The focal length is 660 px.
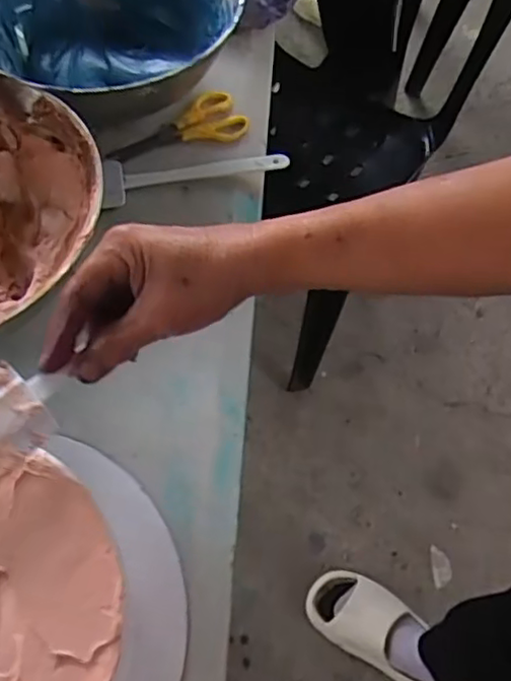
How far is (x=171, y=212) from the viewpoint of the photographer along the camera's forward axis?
55.4cm

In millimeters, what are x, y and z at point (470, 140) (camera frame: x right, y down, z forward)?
(558, -521, 1724)

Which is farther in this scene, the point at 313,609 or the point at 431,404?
the point at 431,404

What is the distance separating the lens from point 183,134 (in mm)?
587

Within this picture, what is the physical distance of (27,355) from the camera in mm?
482

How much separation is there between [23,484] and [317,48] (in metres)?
1.68

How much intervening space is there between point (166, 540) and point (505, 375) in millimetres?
1031

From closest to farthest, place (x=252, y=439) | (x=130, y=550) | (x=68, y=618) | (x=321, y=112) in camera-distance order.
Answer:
1. (x=68, y=618)
2. (x=130, y=550)
3. (x=321, y=112)
4. (x=252, y=439)

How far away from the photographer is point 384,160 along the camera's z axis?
1.05m

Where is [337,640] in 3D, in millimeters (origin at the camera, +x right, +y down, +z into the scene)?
(130, 483, 1087)

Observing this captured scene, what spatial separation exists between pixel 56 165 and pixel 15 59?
6.56 inches

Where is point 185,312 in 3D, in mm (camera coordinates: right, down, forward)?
(-38, -15, 353)

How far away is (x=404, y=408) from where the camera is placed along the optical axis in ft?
4.29

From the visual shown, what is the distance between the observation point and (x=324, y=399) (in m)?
1.29

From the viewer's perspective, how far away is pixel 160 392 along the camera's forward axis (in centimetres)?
48.1

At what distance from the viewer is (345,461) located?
1.23 meters

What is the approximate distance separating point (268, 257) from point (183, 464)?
176 mm

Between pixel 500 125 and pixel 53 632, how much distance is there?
1.75 m

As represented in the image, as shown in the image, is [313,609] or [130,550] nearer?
[130,550]

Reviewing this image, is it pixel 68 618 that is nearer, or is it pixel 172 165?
pixel 68 618

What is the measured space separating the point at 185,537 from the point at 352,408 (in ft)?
2.92

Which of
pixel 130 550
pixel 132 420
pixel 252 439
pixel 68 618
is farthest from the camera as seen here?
pixel 252 439

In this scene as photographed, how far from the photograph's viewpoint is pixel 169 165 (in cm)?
57.0
